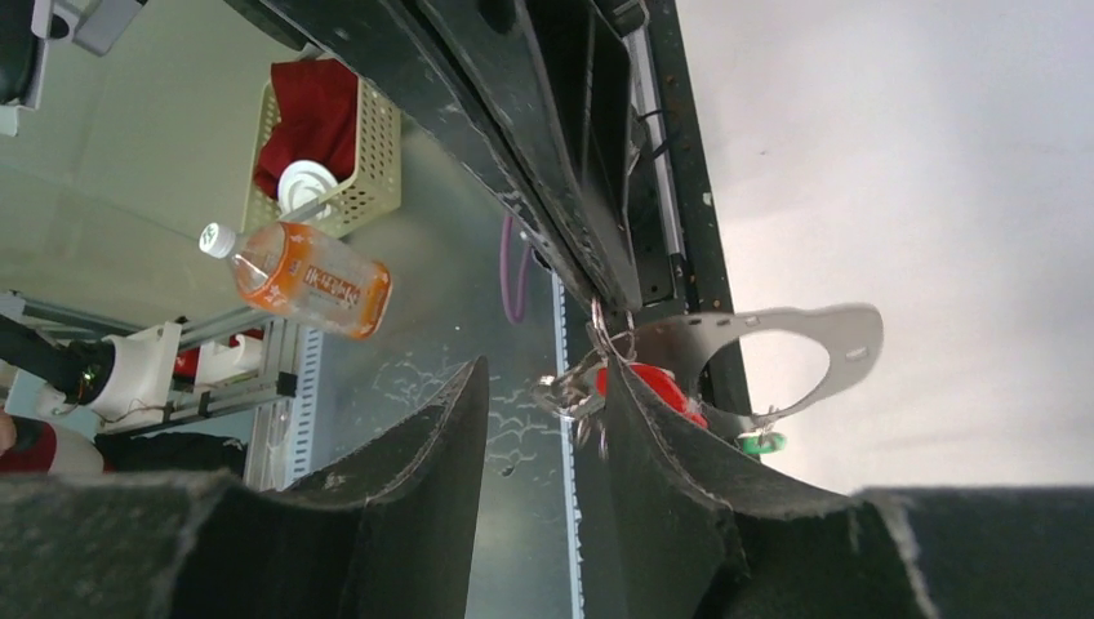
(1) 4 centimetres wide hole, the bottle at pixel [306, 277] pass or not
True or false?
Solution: false
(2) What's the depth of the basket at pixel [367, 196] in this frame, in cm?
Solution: 67.4
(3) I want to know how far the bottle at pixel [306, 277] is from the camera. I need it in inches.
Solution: 21.9
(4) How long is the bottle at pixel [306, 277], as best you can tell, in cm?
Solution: 19.7
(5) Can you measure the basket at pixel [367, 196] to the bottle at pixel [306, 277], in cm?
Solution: 15.8
